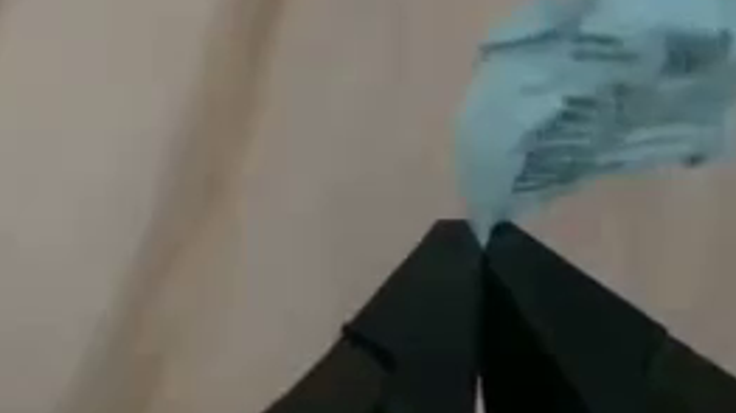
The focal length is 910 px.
<question>Depth reading at pixel (x=459, y=32)?
A: 44mm
B: 84mm
C: 309mm
D: 161mm</question>
<answer>D</answer>
<question>Can you estimate how far pixel (x=296, y=18) is from pixel (x=223, y=240)?
A: 90mm
B: 43mm
C: 62mm</question>
<answer>B</answer>
<question>80mm: is pixel (x=223, y=240) farther than that from the camera?
A: No
B: Yes</question>
<answer>B</answer>
<question>Need depth of pixel (x=265, y=9) from the camera.
A: 101mm
B: 161mm
C: 258mm</question>
<answer>B</answer>
<question>What depth does the camera see pixel (x=431, y=122) at?
A: 155mm
B: 97mm</question>
<answer>A</answer>
<question>i need the depth for pixel (x=422, y=144)
A: 153mm
B: 101mm</question>
<answer>A</answer>
